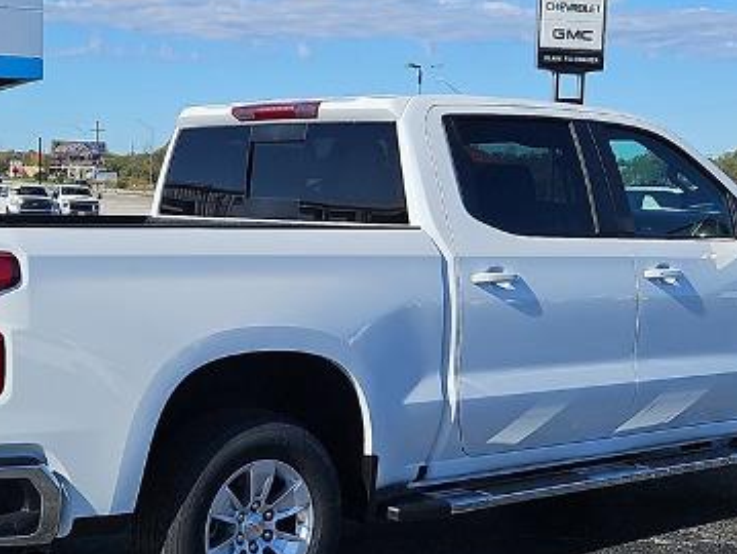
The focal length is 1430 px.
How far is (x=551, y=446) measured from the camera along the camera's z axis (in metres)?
6.07

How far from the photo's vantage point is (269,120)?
6.52 meters

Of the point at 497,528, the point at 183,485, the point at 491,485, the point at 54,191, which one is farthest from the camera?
the point at 54,191

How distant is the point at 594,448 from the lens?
247 inches

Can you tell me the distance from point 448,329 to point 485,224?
20.0 inches

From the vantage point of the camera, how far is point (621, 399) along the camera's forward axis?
626 cm

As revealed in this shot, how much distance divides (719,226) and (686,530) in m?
1.47

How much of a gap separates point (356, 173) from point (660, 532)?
7.74 feet

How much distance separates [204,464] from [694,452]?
2848 millimetres

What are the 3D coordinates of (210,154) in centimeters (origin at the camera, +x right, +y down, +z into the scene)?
(-76, -58, 686)

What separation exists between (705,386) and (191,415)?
276 cm

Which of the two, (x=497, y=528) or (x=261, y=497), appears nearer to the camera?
(x=261, y=497)

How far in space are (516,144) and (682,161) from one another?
3.69 feet

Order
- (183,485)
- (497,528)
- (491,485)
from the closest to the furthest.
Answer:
(183,485), (491,485), (497,528)

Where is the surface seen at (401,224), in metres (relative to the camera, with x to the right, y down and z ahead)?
(0.13, -0.21, 5.71)

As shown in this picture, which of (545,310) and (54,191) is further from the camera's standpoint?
(54,191)

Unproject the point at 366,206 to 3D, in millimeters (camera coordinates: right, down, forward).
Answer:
(-9, -293, 5955)

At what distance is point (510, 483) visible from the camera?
5.90m

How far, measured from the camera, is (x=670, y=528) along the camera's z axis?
697 cm

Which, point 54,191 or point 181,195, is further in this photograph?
point 54,191

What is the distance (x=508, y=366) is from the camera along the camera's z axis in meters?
5.78

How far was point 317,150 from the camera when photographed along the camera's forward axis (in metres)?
6.24

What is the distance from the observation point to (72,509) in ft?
14.9
